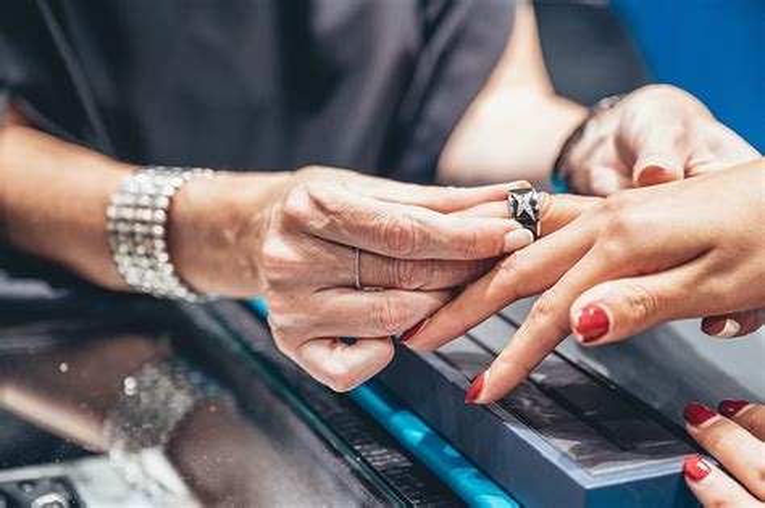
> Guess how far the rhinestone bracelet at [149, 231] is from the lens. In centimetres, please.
70.1 centimetres
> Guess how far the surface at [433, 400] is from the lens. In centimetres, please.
58.8 centimetres
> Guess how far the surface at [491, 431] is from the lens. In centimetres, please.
55.1 centimetres
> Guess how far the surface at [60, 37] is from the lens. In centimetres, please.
77.9 centimetres
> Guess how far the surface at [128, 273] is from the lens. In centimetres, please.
72.2 centimetres
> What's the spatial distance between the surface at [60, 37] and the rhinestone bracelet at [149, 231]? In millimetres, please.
137 millimetres
